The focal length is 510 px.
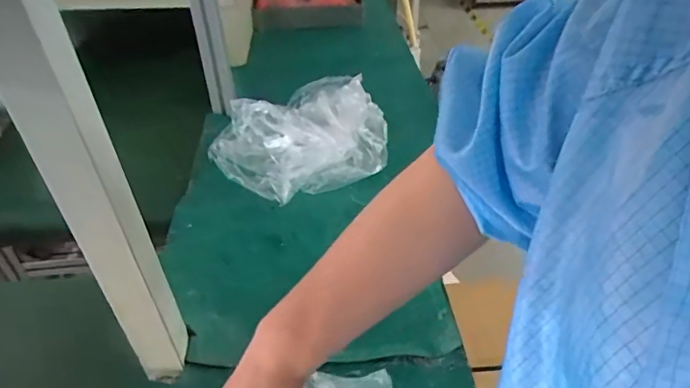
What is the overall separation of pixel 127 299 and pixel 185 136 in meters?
0.72

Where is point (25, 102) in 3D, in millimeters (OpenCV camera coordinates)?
(-211, -60, 335)

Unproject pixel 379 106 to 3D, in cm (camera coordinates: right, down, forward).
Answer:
(6.3, -15.8, 91.8)

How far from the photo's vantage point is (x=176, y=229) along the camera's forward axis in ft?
2.31

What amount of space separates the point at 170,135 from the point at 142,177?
0.14 metres

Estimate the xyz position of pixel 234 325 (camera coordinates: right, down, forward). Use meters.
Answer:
(-0.127, 0.150, 0.581)

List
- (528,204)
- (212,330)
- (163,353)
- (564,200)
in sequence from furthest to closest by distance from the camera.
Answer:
(212,330), (163,353), (528,204), (564,200)

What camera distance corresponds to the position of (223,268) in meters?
0.66

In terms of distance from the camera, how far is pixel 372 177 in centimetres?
77.8

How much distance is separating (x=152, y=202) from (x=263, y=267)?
415mm

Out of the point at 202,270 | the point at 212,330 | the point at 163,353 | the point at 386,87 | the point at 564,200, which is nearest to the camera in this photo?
the point at 564,200

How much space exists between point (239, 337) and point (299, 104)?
502mm

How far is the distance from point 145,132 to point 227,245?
52.6 cm

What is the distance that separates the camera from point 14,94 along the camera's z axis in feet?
1.08

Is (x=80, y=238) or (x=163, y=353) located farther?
(x=163, y=353)

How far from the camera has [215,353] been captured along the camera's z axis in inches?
21.53

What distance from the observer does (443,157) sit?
30.9cm

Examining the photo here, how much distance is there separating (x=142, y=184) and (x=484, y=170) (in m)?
0.85

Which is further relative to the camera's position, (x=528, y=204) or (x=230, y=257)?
(x=230, y=257)

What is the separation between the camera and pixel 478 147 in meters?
0.30

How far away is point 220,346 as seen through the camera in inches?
21.87

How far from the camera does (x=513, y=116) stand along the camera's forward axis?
292mm

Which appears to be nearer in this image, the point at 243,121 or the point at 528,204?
the point at 528,204
